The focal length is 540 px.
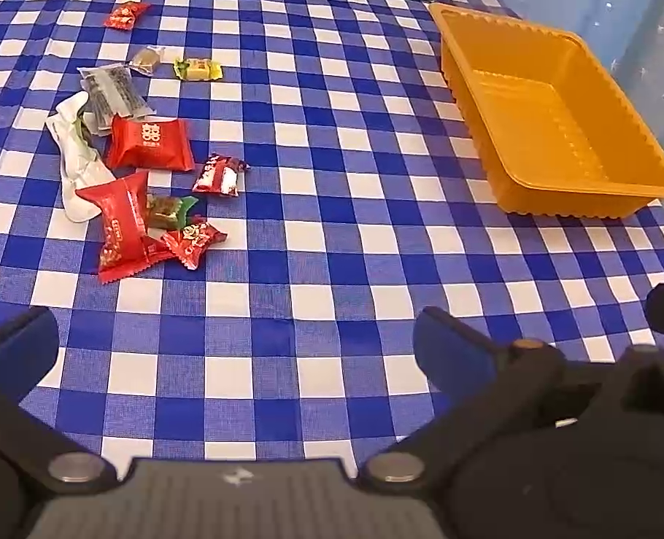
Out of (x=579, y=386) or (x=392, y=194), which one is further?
(x=392, y=194)

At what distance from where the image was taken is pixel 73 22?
1.548ft

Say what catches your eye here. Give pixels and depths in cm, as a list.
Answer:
- white wrapper (77, 163): 35.1 cm
- orange plastic tray (639, 145): 47.9 cm
- grey sachet (115, 90): 40.2 cm

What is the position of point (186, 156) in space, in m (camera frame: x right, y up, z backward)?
(-0.110, 0.085, -0.396)

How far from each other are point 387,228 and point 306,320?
10.5cm

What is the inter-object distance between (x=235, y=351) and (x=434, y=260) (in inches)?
6.46

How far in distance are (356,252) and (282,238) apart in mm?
54

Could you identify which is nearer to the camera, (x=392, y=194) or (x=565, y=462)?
(x=565, y=462)

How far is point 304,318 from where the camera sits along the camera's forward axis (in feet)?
1.147

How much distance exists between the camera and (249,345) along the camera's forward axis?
329mm

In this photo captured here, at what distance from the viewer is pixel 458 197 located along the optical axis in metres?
0.449

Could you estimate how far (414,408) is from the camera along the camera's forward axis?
1.085 feet

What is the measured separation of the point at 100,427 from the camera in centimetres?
27.5

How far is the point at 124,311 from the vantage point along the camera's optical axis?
31.9cm

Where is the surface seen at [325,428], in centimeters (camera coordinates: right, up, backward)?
(-0.2, -9.3, -31.0)

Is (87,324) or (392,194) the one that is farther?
(392,194)

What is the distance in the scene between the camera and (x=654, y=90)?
1024 mm

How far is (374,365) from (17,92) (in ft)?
1.217
